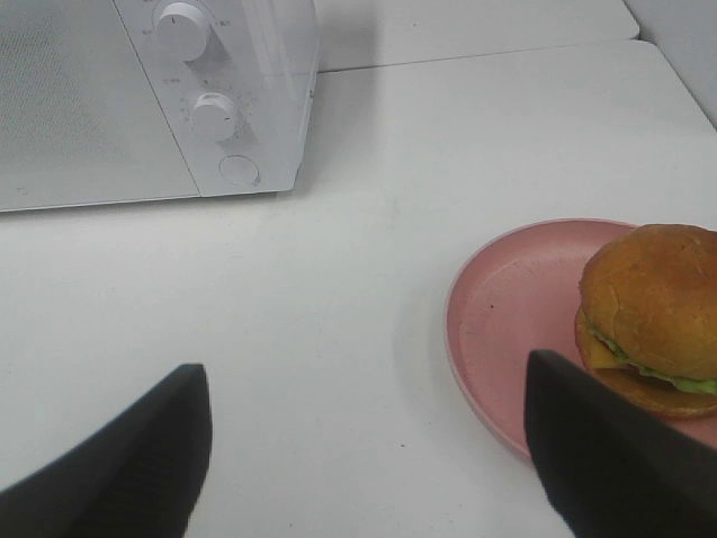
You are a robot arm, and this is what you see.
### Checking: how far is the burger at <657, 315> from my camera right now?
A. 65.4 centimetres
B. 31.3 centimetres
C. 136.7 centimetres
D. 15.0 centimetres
B

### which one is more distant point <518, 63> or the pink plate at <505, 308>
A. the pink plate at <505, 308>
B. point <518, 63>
B

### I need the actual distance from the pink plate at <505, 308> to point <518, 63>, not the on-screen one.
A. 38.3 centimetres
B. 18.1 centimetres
A

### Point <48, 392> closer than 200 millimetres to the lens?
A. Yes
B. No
B

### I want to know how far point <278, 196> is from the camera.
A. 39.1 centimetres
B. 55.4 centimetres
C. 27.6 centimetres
B

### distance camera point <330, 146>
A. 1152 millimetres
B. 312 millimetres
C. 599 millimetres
C

